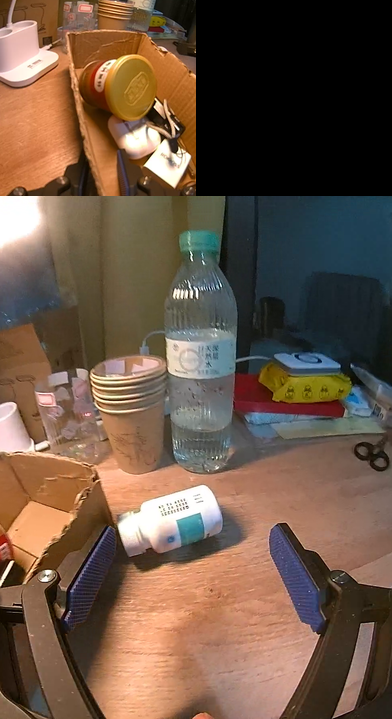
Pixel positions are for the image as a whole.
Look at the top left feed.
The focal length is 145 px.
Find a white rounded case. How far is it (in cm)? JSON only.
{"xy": [135, 140], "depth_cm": 12.4}
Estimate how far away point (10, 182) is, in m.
0.102
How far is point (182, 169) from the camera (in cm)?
10.7
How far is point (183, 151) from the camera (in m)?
0.120
